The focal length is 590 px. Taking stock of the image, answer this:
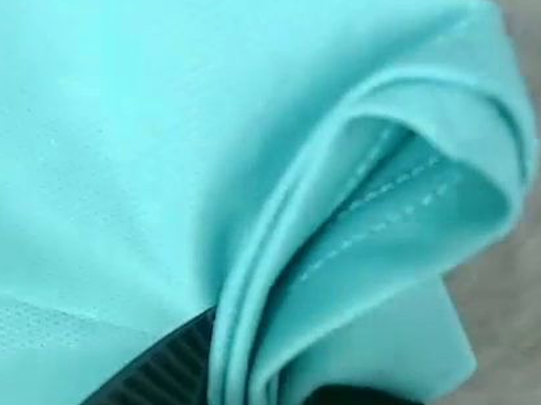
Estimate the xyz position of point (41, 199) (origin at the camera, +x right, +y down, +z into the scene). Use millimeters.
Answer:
(-48, 0, 128)

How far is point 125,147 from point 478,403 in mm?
118

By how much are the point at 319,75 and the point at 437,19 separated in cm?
2.5

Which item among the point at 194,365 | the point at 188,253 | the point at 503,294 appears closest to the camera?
the point at 194,365

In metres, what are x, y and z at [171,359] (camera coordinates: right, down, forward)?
(-0.018, 0.029, 0.109)

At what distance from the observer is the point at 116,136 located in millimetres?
125

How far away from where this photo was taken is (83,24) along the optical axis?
11.8cm

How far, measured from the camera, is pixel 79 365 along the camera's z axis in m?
0.139

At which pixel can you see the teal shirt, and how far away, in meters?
(118, 105), 0.123 meters

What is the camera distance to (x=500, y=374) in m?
0.160

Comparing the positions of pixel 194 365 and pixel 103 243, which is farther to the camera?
pixel 103 243

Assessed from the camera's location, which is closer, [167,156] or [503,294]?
[167,156]

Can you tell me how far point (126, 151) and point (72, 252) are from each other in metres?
0.026

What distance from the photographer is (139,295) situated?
13.4 centimetres

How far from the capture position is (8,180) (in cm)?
12.7

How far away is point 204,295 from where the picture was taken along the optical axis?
5.21 inches

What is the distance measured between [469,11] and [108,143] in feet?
0.251

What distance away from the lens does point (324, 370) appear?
10.8 cm
